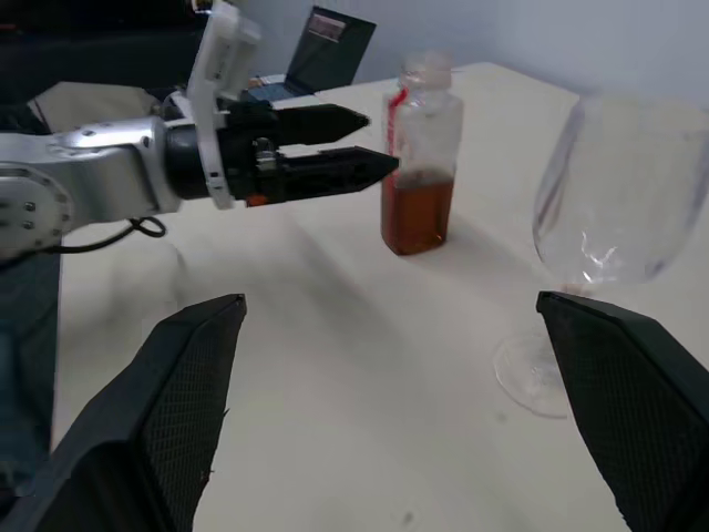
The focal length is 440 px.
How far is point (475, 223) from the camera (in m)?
0.421
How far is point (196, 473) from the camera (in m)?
0.071
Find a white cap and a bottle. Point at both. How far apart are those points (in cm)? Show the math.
White cap: pixel (427, 71), depth ≈ 29.7 cm
Bottle: pixel (424, 115), depth ≈ 30.7 cm
Offset across the image ≈ 2.8 cm
Depth offset = 30.7 - 29.7 = 1.0 cm
Total distance = √(offset across the image² + depth offset²) = √(2.8² + 1.0²) = 3.0 cm
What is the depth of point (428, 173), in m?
0.334
